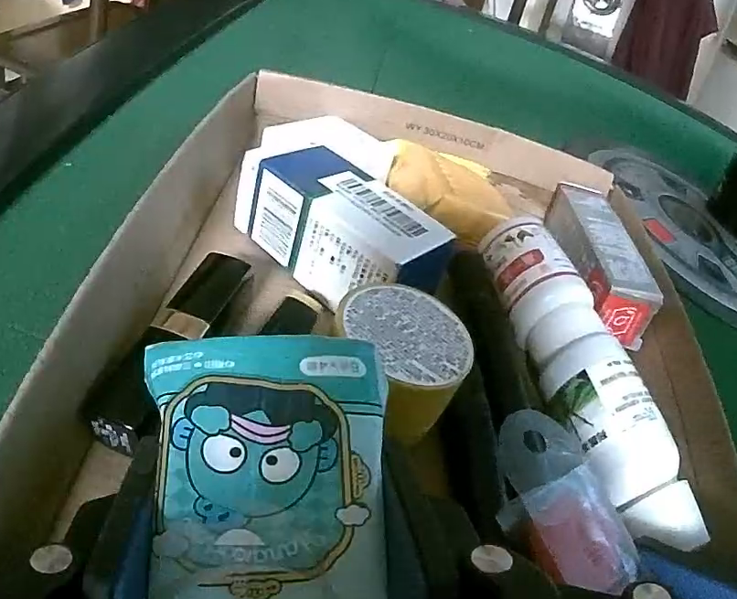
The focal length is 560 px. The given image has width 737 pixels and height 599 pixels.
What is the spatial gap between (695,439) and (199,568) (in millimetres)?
168

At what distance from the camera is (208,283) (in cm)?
16.1

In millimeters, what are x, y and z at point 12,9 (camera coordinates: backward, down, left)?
(-1608, -1137, 1294)

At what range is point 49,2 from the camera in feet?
5.270

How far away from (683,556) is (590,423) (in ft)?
0.164

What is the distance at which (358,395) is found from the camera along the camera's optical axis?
0.108 meters

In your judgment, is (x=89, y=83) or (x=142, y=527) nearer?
(x=142, y=527)

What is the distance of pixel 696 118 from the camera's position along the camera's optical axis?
66.3 centimetres

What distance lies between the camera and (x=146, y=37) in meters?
0.331

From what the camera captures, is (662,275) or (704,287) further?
(704,287)

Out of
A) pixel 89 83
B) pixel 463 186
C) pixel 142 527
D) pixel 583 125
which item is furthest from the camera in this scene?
pixel 583 125

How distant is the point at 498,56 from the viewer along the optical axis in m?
0.521

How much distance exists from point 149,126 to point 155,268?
12.2cm

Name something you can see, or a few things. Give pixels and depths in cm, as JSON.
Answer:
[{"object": "white bottle", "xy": [592, 369], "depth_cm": 16.2}]

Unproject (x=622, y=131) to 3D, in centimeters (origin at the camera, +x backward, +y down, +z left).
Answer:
(-47.2, -15.5, -24.3)

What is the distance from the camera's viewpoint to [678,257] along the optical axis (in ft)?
1.035

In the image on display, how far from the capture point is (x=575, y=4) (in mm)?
1143

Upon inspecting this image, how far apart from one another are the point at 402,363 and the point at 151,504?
0.228 ft
